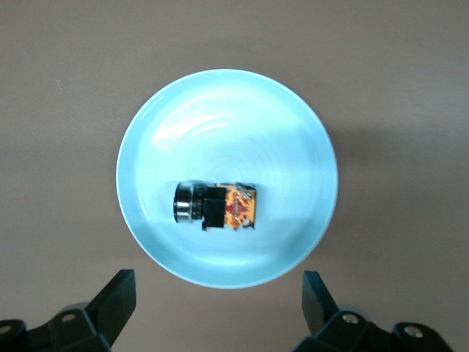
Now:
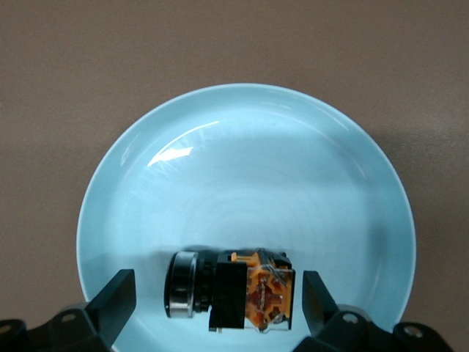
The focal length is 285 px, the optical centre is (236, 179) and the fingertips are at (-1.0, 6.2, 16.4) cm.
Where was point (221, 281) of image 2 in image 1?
[210, 198]
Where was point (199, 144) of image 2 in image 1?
[197, 112]
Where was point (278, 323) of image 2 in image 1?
[246, 225]
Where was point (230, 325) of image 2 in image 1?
[215, 225]
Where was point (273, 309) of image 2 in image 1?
[243, 216]
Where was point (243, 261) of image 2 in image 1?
[224, 186]
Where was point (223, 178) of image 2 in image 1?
[215, 135]
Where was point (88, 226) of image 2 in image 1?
[123, 166]
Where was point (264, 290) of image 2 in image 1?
[237, 204]
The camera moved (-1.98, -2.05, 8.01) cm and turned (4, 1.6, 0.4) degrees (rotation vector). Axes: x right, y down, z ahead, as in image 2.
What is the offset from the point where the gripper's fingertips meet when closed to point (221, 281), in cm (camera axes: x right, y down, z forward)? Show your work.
Same point in image 1: (210, 198)
Lens distortion: small
With the camera's turn undone = (210, 198) rotated by (-4, -1.6, -0.4) degrees = (202, 218)
Shift in y = 218 - 281 = -63 px
Pixels from centre = 218 - 179 = 39 px
Depth = (focal length * move down - pixels from centre * move ahead) / shift = (285 * (-2.05) - 39 * 8.01) / (-63) = (-584.25 - 312.39) / (-63) = -896.64 / (-63) = 14.2 cm
Right of the camera = (x - centre x) * depth / focal length = (221 - 236) * 14.2 / 285 = -0.7 cm
Down from the camera = (y - centre y) * depth / focal length = (281 - 179) * 14.2 / 285 = 5.1 cm
Offset = (right, down, depth) - fingertips = (-0.7, 5.1, 14.2) - (-1.0, 6.2, 16.4) = (0.3, -1.1, -2.2) cm
Would closing now pinch that exact spot? maybe
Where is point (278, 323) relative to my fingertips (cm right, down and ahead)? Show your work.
Same point in image 1: (246, 225)
Lens distortion: small
With the camera's turn undone = (246, 225) rotated by (-4, -1.6, -0.4) degrees = (239, 246)
Shift in y = 246 - 323 = -77 px
Pixels from centre = 246 - 179 = 67 px
Depth = (focal length * move down - pixels from centre * move ahead) / shift = (285 * (-2.05) - 67 * 8.01) / (-77) = (-584.25 - 536.67) / (-77) = -1120.92 / (-77) = 14.6 cm
Right of the camera = (x - centre x) * depth / focal length = (278 - 236) * 14.6 / 285 = 2.2 cm
Down from the camera = (y - centre y) * depth / focal length = (323 - 179) * 14.6 / 285 = 7.4 cm
Offset = (right, down, depth) - fingertips = (2.2, 7.4, 14.6) - (-1.0, 6.2, 16.4) = (3.2, 1.2, -1.8) cm
Would closing now pinch that exact spot? maybe
